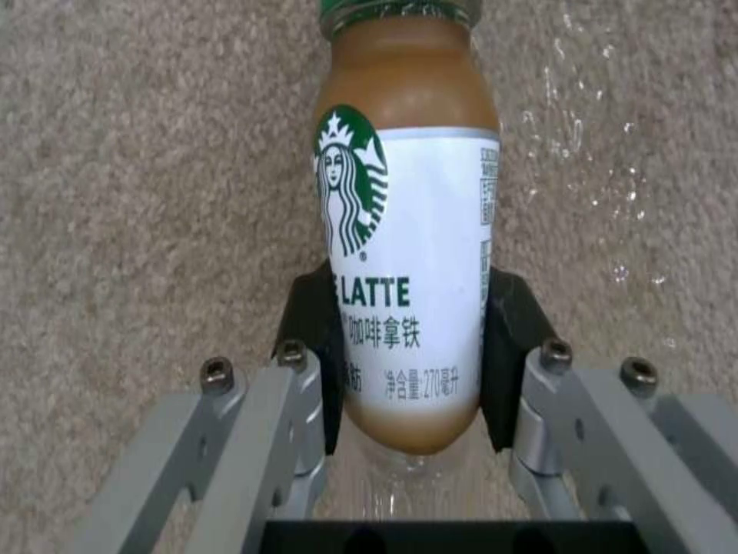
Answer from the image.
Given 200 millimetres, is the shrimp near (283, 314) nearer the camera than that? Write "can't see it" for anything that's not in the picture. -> can't see it
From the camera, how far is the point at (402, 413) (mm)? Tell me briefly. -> Roughly 98 millimetres from the viewpoint.
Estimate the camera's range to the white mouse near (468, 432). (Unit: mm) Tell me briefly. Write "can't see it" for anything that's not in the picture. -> can't see it
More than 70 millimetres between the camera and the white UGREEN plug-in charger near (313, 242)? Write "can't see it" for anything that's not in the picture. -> can't see it
